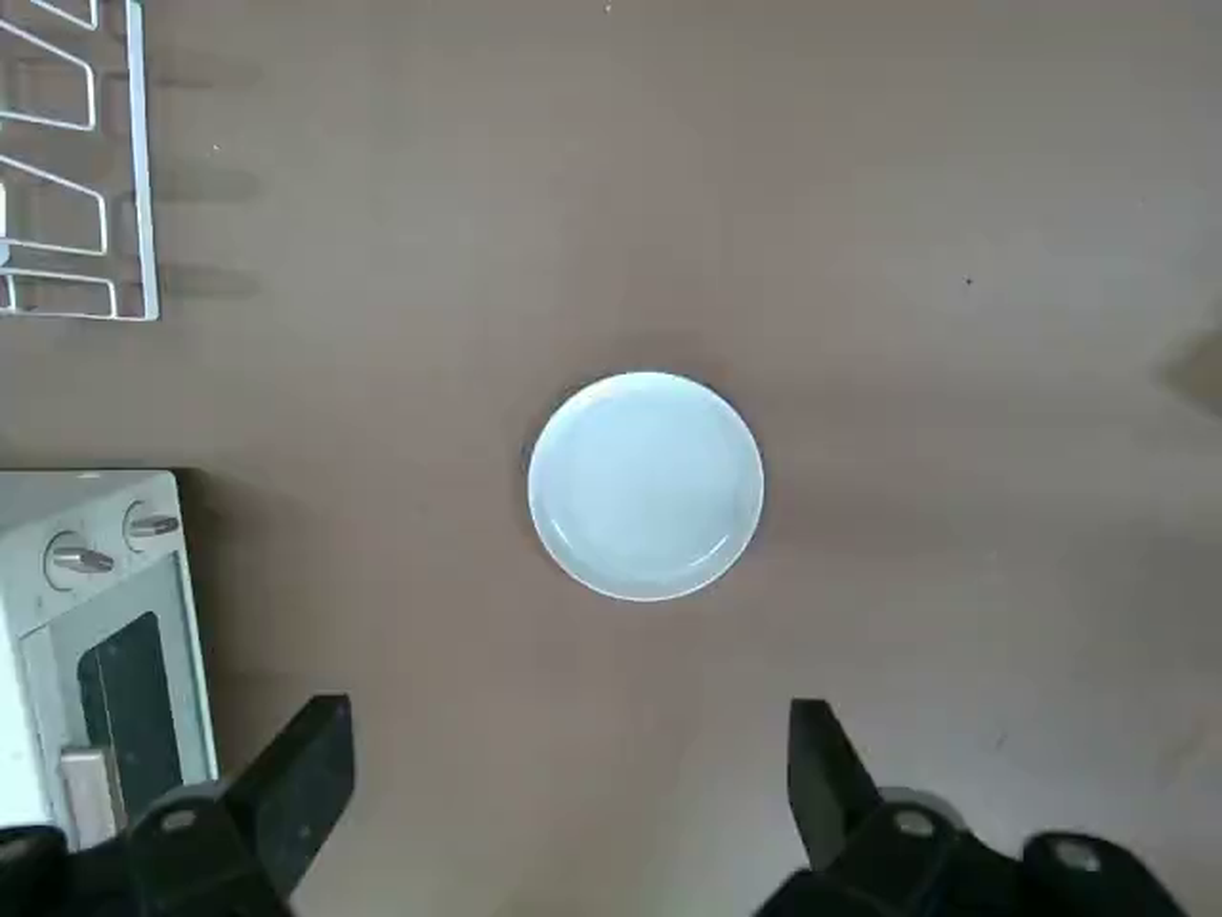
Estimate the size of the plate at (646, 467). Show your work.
Real span ≈ 18.5 cm
Edges: (527, 487), (762, 487)
Span in the image = 762 - 527 = 235 px
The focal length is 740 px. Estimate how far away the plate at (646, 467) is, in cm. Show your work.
Distance = focal length * real span / span in the image = 740 * 18.5 / 235 = 58.3 cm
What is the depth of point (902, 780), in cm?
65.6
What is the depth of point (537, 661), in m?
0.63
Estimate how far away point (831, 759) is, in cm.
11.5
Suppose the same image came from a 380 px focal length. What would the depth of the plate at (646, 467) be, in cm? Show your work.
Distance = focal length * real span / span in the image = 380 * 18.5 / 235 = 29.9 cm
